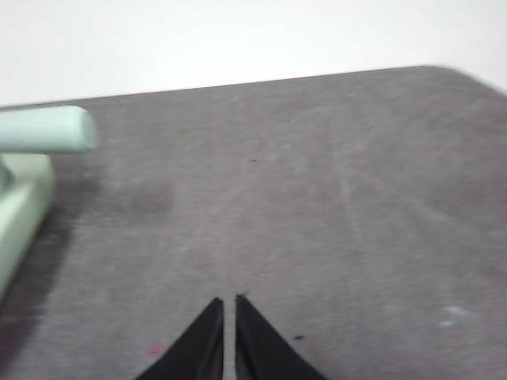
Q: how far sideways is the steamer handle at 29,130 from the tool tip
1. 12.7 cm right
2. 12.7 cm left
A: 2
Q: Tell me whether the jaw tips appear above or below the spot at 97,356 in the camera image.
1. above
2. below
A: 1
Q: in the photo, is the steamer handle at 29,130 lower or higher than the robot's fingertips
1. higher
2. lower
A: 1
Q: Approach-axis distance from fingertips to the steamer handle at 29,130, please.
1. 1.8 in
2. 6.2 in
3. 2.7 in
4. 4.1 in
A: 2
